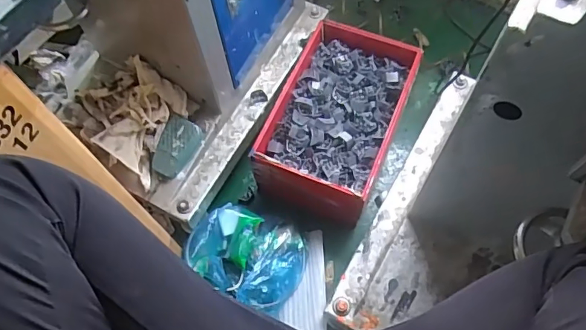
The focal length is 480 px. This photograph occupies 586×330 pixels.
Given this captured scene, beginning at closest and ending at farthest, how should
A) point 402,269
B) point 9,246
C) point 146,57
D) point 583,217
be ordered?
point 9,246, point 583,217, point 402,269, point 146,57

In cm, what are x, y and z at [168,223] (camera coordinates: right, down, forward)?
(-26.7, 12.6, 102.2)

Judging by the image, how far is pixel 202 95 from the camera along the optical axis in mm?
951

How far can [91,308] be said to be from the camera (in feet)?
1.04

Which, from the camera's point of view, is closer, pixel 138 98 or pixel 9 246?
pixel 9 246

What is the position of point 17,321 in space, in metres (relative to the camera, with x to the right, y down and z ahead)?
(-0.164, 0.093, 0.282)

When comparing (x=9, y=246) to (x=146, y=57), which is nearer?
(x=9, y=246)

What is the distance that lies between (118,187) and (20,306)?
38.2 centimetres

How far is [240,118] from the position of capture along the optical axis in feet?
3.31

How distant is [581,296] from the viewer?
0.36 meters

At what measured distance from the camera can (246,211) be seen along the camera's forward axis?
101.1 centimetres

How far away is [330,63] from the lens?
103.3 cm

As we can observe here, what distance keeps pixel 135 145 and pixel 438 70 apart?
2.360ft

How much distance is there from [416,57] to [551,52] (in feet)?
1.91

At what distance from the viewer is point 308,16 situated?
3.634ft

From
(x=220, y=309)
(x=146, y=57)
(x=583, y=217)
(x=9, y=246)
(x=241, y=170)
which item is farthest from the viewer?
(x=241, y=170)

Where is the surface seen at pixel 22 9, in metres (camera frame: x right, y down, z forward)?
(-0.228, -0.130, 0.400)

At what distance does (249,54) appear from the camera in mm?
1041

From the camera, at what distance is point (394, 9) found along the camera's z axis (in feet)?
4.03

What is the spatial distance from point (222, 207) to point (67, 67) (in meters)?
0.53

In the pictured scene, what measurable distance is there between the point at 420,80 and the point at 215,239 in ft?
2.02

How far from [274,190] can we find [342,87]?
0.26 metres
